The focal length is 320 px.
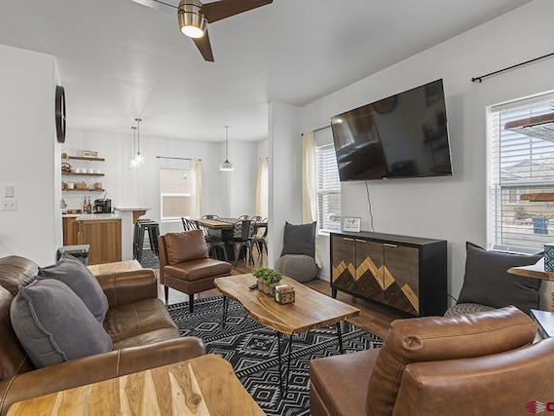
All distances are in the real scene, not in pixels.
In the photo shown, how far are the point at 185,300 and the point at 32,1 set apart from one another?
10.3 ft

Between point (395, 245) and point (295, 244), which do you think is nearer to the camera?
point (395, 245)

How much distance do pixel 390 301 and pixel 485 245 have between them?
995mm

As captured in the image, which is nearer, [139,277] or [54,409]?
[54,409]

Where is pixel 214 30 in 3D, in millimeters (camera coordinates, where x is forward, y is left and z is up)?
(2891, 556, 1586)

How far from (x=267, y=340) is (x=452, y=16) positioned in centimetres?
315

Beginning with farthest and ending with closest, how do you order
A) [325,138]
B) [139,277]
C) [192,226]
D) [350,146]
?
[192,226] → [325,138] → [350,146] → [139,277]

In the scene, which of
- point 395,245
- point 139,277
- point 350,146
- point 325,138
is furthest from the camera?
point 325,138

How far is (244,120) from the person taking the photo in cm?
618

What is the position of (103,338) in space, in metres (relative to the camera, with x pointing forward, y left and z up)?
(1.53, 0.81, -0.61)

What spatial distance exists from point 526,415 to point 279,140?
4.56 m

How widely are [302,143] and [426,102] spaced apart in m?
2.47

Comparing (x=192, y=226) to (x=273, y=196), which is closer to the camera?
(x=273, y=196)

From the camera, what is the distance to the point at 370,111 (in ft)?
11.6

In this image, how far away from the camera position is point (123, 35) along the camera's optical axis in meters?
3.01

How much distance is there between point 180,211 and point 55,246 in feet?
16.0

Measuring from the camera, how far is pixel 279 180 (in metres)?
5.02

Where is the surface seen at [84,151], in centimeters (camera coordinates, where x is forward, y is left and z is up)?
(710, 418, 123)

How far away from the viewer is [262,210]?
8.28 meters

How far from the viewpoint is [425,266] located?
9.43ft

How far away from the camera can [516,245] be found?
2633 mm

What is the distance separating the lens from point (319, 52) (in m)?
3.28

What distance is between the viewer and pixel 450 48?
3.03 m
